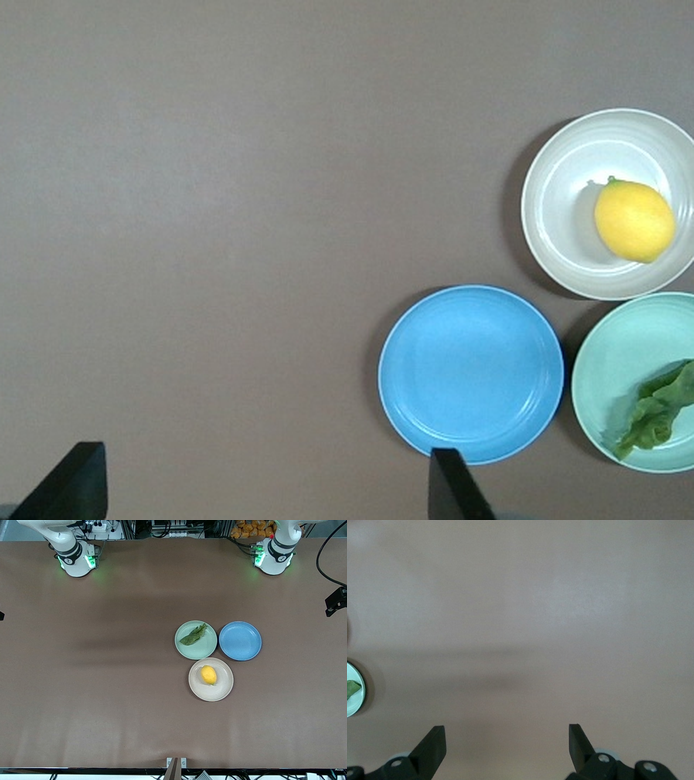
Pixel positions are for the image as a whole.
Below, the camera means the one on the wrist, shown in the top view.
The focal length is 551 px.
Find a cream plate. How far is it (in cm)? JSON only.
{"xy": [554, 226], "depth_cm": 58.4}
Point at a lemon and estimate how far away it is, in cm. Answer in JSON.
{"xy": [634, 220], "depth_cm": 52.9}
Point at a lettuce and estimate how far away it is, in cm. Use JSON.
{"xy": [669, 399], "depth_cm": 58.3}
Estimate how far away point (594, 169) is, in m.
0.58
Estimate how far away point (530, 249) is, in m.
0.59
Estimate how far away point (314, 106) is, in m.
0.59
